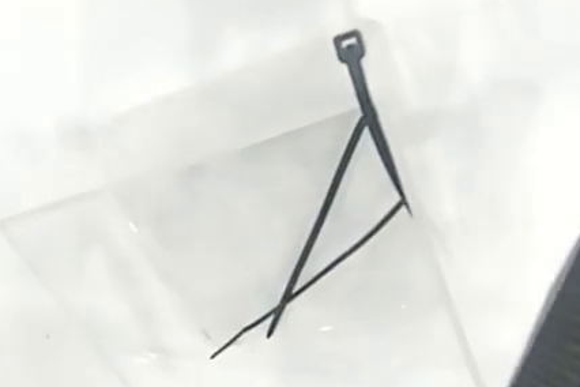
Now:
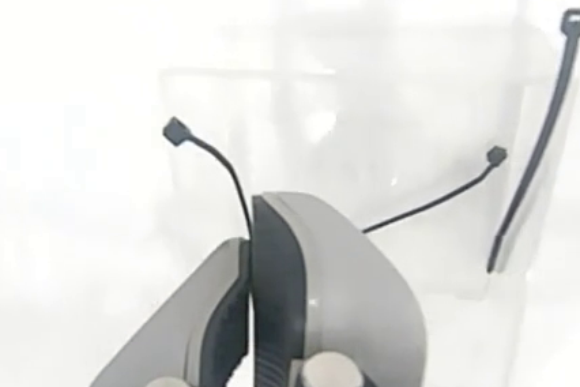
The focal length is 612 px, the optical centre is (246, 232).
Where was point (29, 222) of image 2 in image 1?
out of view
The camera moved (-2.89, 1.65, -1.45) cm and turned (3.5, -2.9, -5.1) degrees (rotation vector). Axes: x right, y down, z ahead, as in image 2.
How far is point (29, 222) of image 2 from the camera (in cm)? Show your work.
Match in image 1: out of view, so can't triangulate
Estimated depth ≈ 23.9 cm
